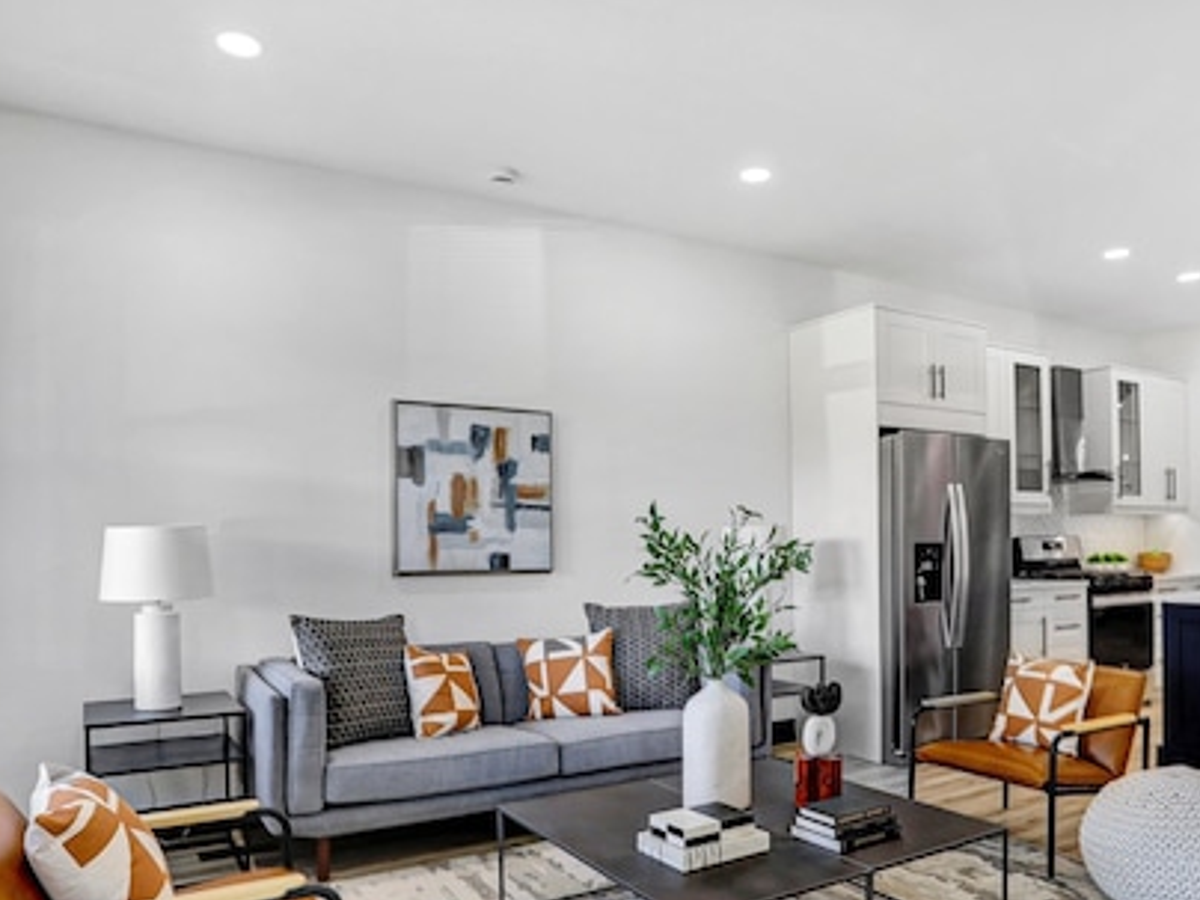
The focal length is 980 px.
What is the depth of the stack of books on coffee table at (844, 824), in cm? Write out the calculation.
Edge pixels: (792, 835), (894, 812)
Actual size: about 28.4 cm
Size in the image = sqrt((894 - 792)^2 + (835 - 812)^2) = 105 px
Depth = focal length * actual size / size in the image = 980 * 28.4 / 105 = 265.1 cm
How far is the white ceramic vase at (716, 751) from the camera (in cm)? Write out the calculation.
Edge pixels: (715, 679), (714, 804)
Actual size: about 36.2 cm
Size in the image = sqrt((715 - 714)^2 + (804 - 679)^2) = 125 px
Depth = focal length * actual size / size in the image = 980 * 36.2 / 125 = 283.8 cm
